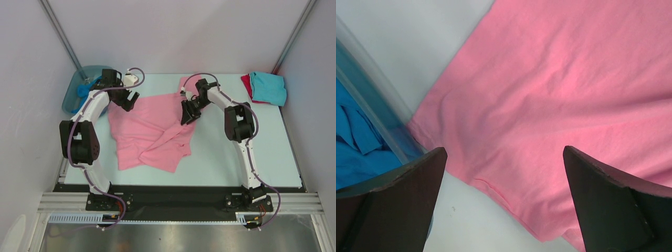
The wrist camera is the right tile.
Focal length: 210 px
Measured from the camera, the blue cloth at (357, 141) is 26.6 cm away.
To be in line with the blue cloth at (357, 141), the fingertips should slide 19.3 cm left.
